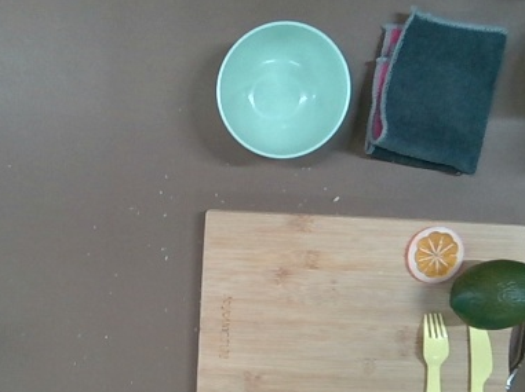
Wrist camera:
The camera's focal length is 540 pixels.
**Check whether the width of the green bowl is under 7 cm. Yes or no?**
no

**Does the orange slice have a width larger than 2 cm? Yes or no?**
yes

